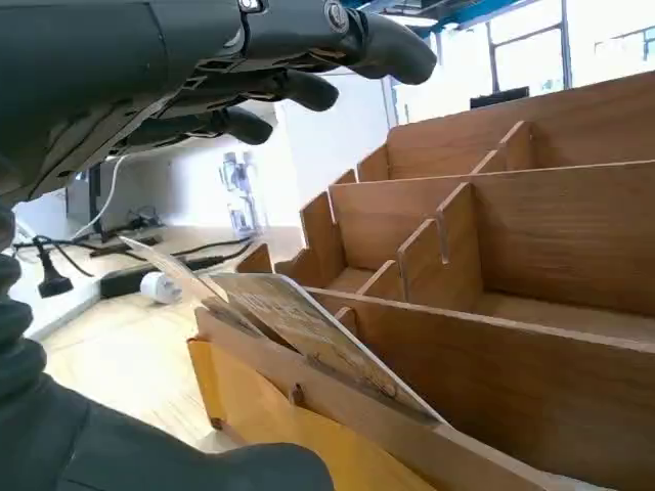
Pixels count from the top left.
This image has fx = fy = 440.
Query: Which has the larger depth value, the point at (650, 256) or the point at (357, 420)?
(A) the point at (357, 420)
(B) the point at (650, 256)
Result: B
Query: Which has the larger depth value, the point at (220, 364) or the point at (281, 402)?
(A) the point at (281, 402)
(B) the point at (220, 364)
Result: B
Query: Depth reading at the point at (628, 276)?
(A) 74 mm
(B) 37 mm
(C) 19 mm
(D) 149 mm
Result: D
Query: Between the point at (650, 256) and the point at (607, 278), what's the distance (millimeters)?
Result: 16 mm
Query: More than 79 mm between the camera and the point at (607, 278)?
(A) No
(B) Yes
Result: B
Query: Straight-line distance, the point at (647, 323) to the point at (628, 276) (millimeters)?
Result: 16 mm
